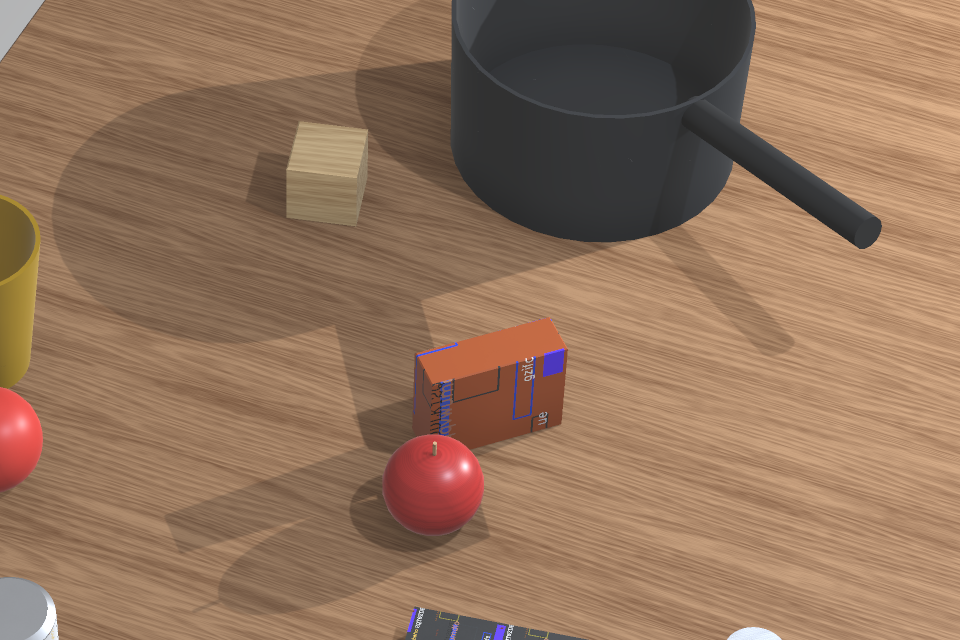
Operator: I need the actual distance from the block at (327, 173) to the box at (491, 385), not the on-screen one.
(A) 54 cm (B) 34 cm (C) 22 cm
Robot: (C) 22 cm
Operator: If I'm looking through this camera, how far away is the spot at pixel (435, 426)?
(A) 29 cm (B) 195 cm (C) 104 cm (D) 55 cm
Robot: (B) 195 cm
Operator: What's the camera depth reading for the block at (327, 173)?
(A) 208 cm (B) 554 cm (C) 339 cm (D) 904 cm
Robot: (A) 208 cm
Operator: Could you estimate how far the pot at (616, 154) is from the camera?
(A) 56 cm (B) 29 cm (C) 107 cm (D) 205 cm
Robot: (D) 205 cm
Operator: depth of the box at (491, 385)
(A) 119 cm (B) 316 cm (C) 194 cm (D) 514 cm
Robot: (C) 194 cm
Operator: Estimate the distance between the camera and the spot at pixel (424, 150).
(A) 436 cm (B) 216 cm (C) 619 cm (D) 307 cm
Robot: (B) 216 cm
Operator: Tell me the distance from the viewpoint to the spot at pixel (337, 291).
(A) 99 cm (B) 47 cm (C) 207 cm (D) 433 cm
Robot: (C) 207 cm
